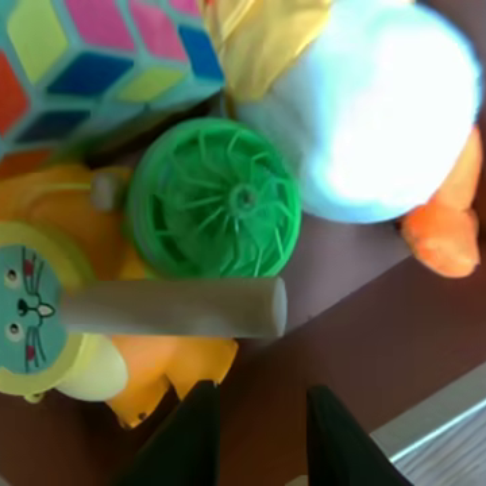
how much left or right till im lined up with the yellow toy at column 15, row 263
2.8 in left.
In the gripper's frame of reference, is the yellow toy at column 15, row 263 up or down from the jaws' axis, and how much?
0.5 in up in the tool frame.
Robot, how far forward along the gripper's pointing direction is the yellow toy at column 15, row 263 from your fingertips?
1.5 in.
